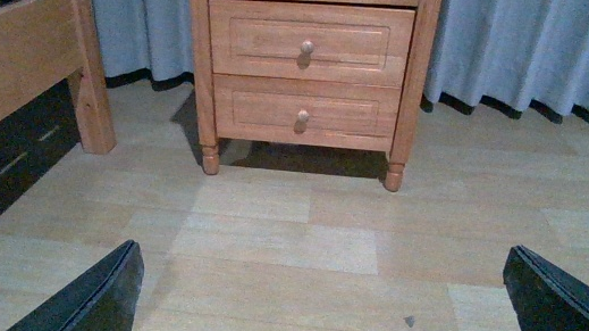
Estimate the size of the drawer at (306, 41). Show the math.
Actual size ≈ 36.1 cm
Edge pixels: (211, 35), (407, 48)
Apparent size = √((407 − 211)² + (48 − 35)²) = 196 px
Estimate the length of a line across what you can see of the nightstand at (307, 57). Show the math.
Actual size ≈ 42.9 cm
Edge pixels: (194, 54), (428, 61)
Apparent size = √((428 − 194)² + (61 − 54)²) = 234 px
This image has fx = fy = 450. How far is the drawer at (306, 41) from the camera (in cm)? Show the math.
Distance from the camera = focal length × actual size / apparent size = 450 × 36.1 / 196 = 82.9 cm
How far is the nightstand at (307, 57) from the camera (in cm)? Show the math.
Distance from the camera = focal length × actual size / apparent size = 450 × 42.9 / 234 = 82.5 cm
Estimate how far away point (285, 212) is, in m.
0.924
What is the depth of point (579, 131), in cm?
127.1
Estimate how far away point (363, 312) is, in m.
0.707
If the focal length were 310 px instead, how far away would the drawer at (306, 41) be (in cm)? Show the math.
Distance from the camera = focal length × actual size / apparent size = 310 × 36.1 / 196 = 57.1 cm
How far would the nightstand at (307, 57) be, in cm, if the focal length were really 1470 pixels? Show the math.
Distance from the camera = focal length × actual size / apparent size = 1470 × 42.9 / 234 = 269.5 cm
